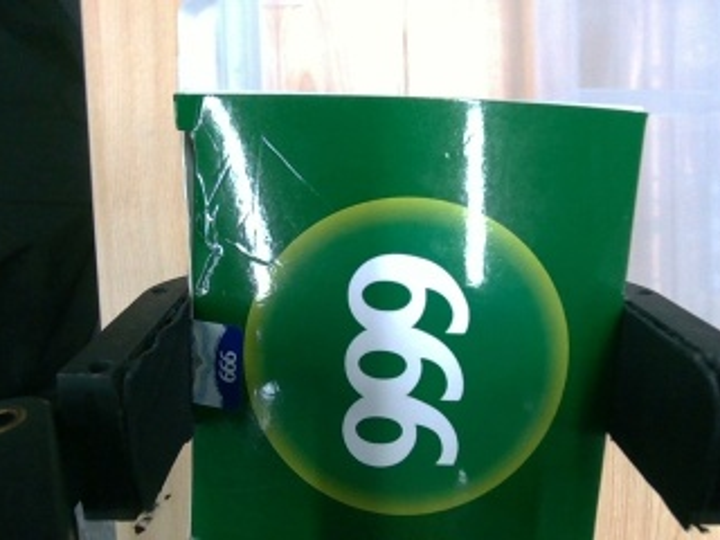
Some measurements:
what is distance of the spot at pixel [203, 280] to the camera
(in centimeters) Maybe 8.2 centimeters.
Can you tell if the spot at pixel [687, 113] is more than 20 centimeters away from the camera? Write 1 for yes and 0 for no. 1
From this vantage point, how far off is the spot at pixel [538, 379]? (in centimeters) About 8.3 centimeters.
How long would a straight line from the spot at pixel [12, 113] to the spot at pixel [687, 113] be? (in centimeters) About 43.1 centimeters, straight-line.
